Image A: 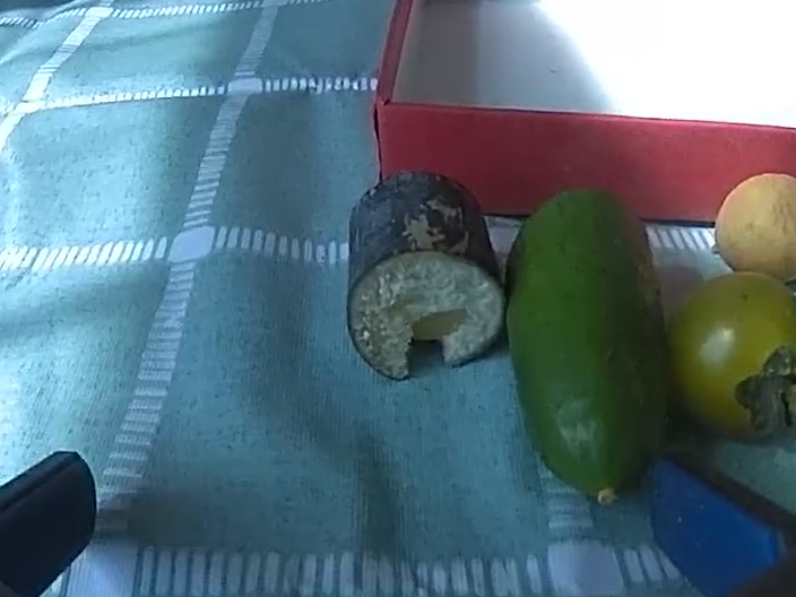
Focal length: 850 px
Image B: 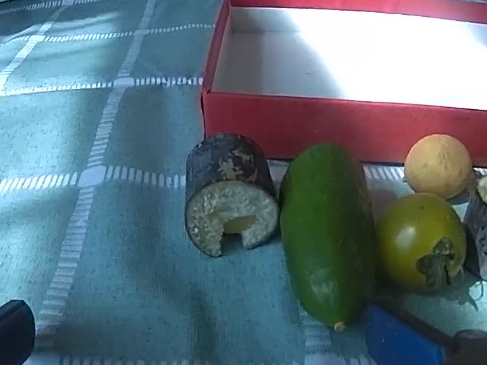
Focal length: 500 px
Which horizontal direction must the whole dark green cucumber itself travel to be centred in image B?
left
